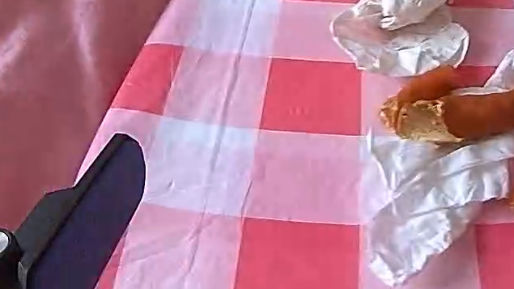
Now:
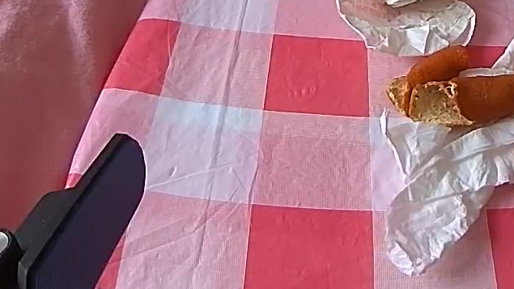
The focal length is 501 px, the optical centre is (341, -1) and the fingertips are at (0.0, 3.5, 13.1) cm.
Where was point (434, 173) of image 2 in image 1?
[419, 188]
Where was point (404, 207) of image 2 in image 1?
[387, 221]
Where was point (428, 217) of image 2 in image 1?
[412, 231]
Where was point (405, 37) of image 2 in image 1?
[397, 59]
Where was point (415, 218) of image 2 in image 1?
[399, 231]
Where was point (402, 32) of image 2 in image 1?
[394, 54]
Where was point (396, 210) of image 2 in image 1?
[378, 224]
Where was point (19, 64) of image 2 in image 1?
[30, 84]
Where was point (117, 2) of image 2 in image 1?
[124, 28]
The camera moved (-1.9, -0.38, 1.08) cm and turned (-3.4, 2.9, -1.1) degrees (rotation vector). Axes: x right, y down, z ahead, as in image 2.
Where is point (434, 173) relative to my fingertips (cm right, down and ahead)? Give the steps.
Same point in image 1: (419, 188)
Lens distortion: noticeable, but triangulation still works here
With the camera's turn undone = (419, 188) rotated by (3.4, -2.9, 1.1) degrees = (389, 155)
Shift in x = 389 − 434 = -45 px
Pixels from centre = 389 − 341 = 48 px
Depth = (focal length × move right − pixels from centre × move ahead) ÷ shift = (501 × (-1.9) − 48 × 1.08) ÷ (-45) = (-951.9 − 51.84) ÷ (-45) = -1003.74 ÷ (-45) = 22.3 cm
Right of the camera ≈ 4.4 cm
Down from the camera ≈ 8.1 cm
Offset = (right, down, depth) − fingertips = (4.4, 8.1, 22.3) − (0.0, 3.5, 13.1) = (4.4, 4.6, 9.2) cm
If I closed now, would that point be between the fingertips? no
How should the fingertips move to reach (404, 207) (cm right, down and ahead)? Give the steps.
Same point in image 1: (387, 221)
Lens distortion: noticeable, but triangulation still works here
With the camera's turn undone = (387, 221) rotated by (3.4, -2.9, 1.1) degrees = (357, 186)
Shift in x = 357 − 404 = -47 px
Pixels from centre = 357 − 341 = 16 px
Depth = (focal length × move right − pixels from centre × move ahead) ÷ shift = (501 × (-1.9) − 16 × 1.08) ÷ (-47) = (-951.9 − 17.28) ÷ (-47) = -969.18 ÷ (-47) = 20.6 cm
Right of the camera ≈ 2.8 cm
Down from the camera ≈ 9.2 cm
Offset = (right, down, depth) − fingertips = (2.8, 9.2, 20.6) − (0.0, 3.5, 13.1) = (2.8, 5.7, 7.5) cm
If I closed now, would that point be between the fingertips? no
